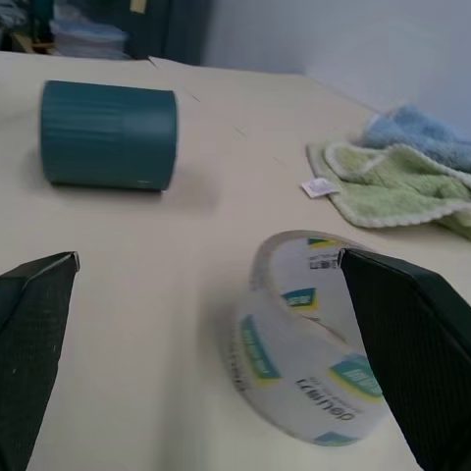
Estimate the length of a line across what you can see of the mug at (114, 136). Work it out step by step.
True size: about 9.3 cm
Endpoints: (40, 132), (176, 141)
Size in the image = sqrt((176 - 40)^2 + (141 - 132)^2) = 136 px
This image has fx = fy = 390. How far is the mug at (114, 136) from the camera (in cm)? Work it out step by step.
Depth = focal length * true size / size in the image = 390 * 9.3 / 136 = 26.7 cm
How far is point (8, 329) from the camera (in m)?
0.06
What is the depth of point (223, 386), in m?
0.19
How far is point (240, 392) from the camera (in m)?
0.19
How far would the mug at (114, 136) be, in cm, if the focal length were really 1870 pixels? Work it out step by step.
Depth = focal length * true size / size in the image = 1870 * 9.3 / 136 = 127.9 cm
